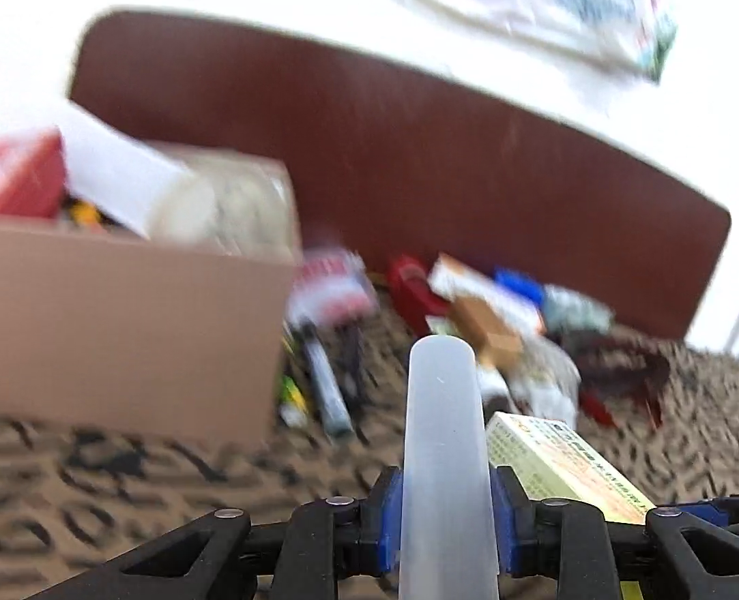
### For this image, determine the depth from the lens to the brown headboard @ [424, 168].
~51.6 centimeters

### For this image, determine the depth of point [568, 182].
~55.3 centimeters

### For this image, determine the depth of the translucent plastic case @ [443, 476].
~13.2 centimeters

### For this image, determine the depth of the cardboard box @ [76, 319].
~22.9 centimeters

